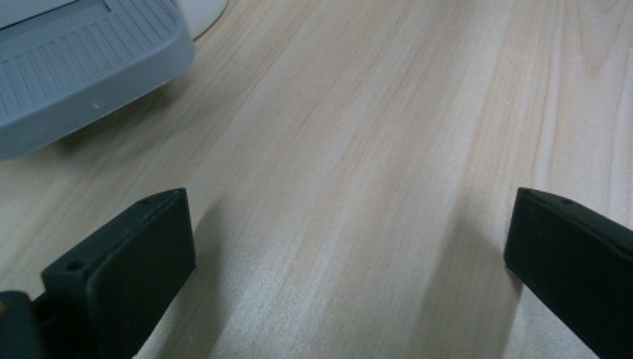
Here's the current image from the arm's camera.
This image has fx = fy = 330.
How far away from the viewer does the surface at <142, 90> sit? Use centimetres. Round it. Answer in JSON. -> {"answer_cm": 10}
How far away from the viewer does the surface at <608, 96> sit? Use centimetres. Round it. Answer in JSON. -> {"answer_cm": 13}
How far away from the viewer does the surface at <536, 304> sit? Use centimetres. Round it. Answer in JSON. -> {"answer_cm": 9}
